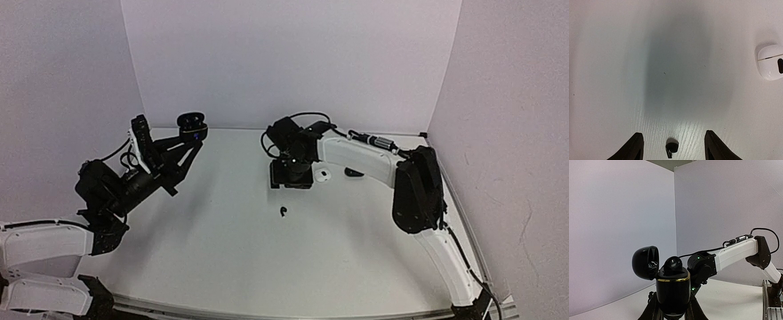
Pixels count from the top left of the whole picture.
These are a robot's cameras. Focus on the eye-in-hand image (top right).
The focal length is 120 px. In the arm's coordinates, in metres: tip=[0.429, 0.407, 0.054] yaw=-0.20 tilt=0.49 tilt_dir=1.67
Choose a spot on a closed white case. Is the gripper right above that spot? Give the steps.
Closed white case: pixel (770, 61)
Spot straight below the gripper: (678, 120)
Offset right in the image ≈ 0.121 m
Offset up in the image ≈ 0.073 m
Image right, in the arm's axes = (cos(yaw), sin(yaw)) = (cos(-0.20), sin(-0.20)) = (0.980, -0.199)
Image up, in the arm's axes = (-sin(yaw), cos(yaw)) = (0.199, 0.980)
Move = offset right × image right + offset up × image up = 0.121 × (0.980, -0.199) + 0.073 × (0.199, 0.980) = (0.133, 0.047) m
Target = tip + move = (0.429, 0.407) + (0.133, 0.047) = (0.562, 0.454) m
Distance to move = √(0.133² + 0.047²) = 0.141 m
Lined up (within 0.02 m)? 0.141 ≥ 0.02, so no
